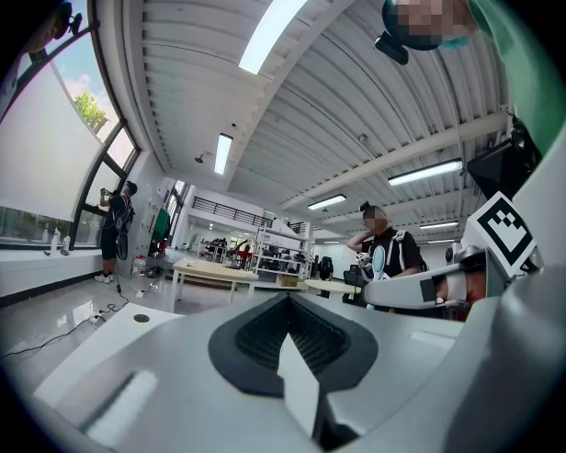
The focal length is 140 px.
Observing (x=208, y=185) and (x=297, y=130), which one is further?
(x=208, y=185)

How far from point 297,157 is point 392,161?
5.314 feet

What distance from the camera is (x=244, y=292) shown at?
3.248 m

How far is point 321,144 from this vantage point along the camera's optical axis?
1.985 metres

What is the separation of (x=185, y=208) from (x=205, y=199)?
99.5 centimetres

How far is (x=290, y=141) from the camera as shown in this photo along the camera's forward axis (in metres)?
2.063

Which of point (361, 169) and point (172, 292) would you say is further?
point (361, 169)

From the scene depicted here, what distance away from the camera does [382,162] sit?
181.9cm

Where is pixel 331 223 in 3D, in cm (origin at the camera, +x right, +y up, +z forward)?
(177.6, 10.3, 493.9)

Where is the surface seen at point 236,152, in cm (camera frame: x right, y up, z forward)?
(-87.3, 137.8, 236.3)

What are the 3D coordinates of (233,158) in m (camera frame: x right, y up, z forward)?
(-1.004, 1.385, 2.586)

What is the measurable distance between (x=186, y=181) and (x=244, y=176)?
1801 millimetres

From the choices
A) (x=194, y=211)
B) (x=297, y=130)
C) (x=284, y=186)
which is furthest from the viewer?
(x=194, y=211)

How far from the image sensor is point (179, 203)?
4.706 metres

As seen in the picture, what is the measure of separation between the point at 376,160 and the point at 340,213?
2755 millimetres

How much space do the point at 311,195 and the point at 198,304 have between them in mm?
3330

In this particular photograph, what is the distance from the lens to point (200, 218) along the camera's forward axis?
15.819 ft

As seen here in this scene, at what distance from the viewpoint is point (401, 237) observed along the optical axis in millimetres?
803

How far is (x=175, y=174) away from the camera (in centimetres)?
331.7

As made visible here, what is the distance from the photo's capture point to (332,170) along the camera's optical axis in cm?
256.2

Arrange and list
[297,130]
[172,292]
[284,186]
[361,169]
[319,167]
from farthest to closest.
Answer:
[284,186] → [319,167] → [361,169] → [297,130] → [172,292]

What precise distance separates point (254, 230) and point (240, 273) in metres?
3.860

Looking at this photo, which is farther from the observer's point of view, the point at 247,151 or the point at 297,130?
the point at 247,151
